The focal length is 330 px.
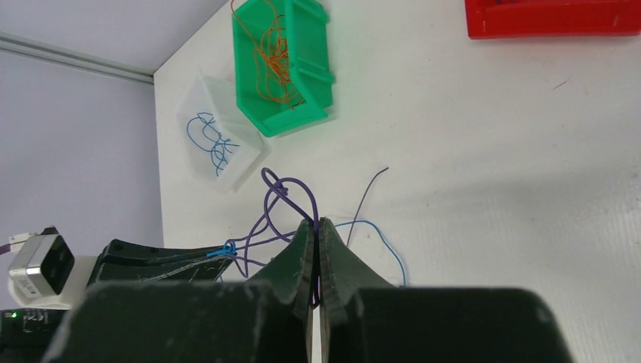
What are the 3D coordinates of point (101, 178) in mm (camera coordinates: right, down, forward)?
(-515, -13, 759)

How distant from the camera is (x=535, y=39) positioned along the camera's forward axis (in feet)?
0.96

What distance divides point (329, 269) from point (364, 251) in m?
0.33

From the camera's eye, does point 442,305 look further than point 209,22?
No

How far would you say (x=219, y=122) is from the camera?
1.592ft

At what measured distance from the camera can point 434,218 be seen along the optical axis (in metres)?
0.35

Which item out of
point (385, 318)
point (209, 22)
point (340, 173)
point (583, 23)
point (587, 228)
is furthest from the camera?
point (209, 22)

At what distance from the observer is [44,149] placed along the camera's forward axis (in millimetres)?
689

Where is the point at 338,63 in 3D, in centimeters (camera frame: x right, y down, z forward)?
(2.3, -16.4, 44.2)

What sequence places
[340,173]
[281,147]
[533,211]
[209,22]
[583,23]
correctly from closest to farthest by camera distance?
[583,23] < [533,211] < [340,173] < [281,147] < [209,22]

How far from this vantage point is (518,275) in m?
0.30

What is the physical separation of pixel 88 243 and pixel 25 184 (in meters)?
0.17

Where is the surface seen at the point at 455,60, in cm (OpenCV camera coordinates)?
(14.0, -13.0, 33.8)

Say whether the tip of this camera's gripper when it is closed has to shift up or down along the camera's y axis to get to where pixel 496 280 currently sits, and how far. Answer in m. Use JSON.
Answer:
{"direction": "down", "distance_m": 0.073}

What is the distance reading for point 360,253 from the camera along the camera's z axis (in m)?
0.41

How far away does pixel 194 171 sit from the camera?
1.796 ft

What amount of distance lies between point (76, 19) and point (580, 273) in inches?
35.21

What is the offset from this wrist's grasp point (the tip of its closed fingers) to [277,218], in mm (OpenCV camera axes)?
(-68, 37, 369)

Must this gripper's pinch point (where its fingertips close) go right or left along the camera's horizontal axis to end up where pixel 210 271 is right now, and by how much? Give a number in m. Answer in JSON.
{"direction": "left", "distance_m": 0.112}

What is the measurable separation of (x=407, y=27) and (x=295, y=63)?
137mm

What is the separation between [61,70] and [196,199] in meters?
0.44

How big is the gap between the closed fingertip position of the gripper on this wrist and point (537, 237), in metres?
0.24

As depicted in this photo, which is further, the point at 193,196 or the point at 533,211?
the point at 193,196

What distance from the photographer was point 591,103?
265 millimetres

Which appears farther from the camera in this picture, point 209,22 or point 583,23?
point 209,22

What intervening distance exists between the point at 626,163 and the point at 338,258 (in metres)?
0.28

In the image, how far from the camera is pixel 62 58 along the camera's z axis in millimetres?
731
